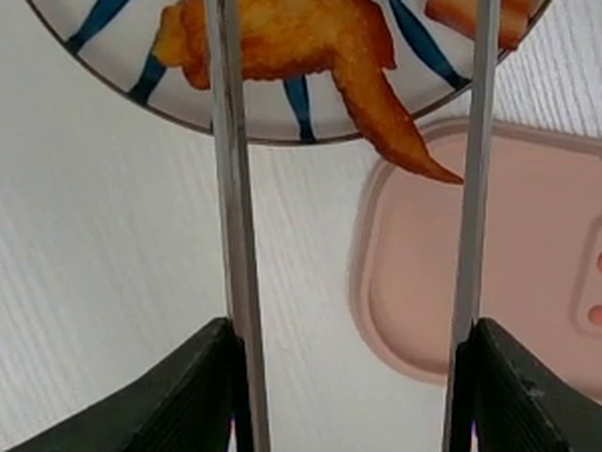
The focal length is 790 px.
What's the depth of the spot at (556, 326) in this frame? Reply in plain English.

11.5 inches or so.

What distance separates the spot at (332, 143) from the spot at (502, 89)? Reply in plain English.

Somewhere around 2.5 inches.

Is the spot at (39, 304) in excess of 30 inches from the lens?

no

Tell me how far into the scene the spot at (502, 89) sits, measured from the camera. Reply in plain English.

10.9 inches from the camera.

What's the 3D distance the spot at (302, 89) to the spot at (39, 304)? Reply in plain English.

Close to 5.2 inches.

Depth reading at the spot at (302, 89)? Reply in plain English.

Somewhere near 10.7 inches.

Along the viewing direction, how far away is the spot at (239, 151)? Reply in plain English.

I'd say 11.1 inches.

